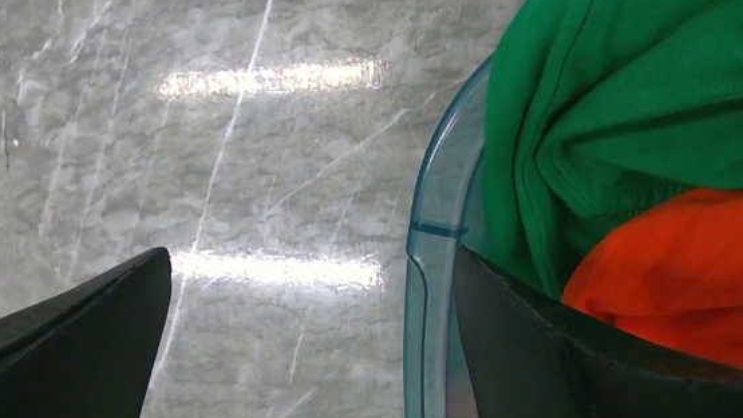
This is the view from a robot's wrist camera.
Question: The green t-shirt seen at (599,79) sits on which side of the fingers, left or right?
Answer: Right.

Question: The orange-red t-shirt seen at (666,267) sits on which side of the fingers, left or right?
Answer: Right.

Question: The teal-grey plastic basket seen at (431,320) sits on which side of the fingers, left or right?
Answer: Right.

Question: Guess how far the green t-shirt seen at (599,79) is from the lens. Roughly is fine.
Answer: 15 centimeters.

